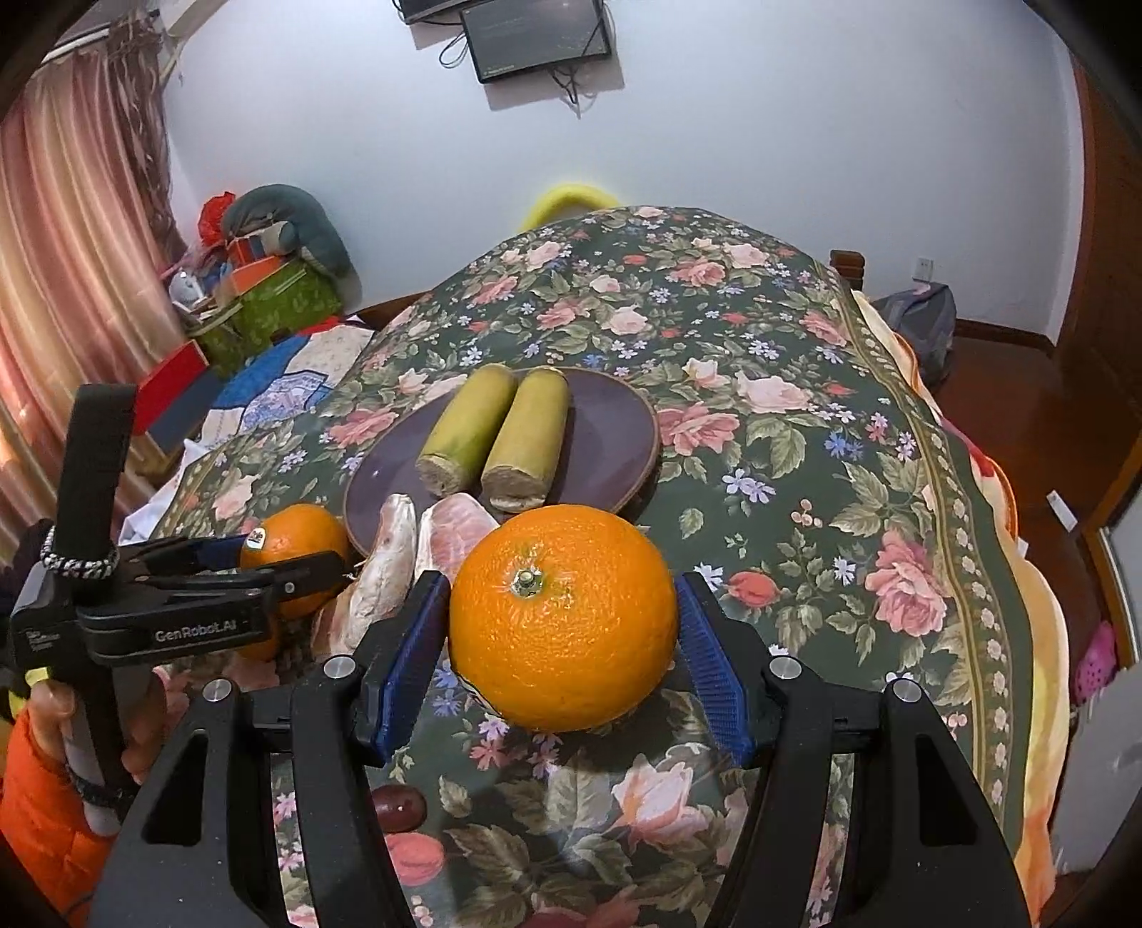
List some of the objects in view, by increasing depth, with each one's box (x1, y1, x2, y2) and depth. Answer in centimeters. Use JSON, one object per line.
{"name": "dark red date", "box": [371, 785, 427, 834], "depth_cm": 12.1}
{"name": "peeled pomelo segment", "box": [311, 494, 417, 658], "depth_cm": 16.3}
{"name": "peeled pomelo segment", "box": [415, 493, 498, 582], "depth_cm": 17.7}
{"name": "green sugarcane piece", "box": [481, 368, 571, 513], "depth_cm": 21.4}
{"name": "green sugarcane piece", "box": [416, 364, 517, 497], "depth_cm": 24.0}
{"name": "purple round plate", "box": [344, 368, 660, 552], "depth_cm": 24.5}
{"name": "red box", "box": [229, 256, 285, 296], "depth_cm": 112.9}
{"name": "yellow chair", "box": [520, 183, 622, 232], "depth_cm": 119.0}
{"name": "green storage box", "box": [189, 259, 342, 379], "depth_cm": 133.0}

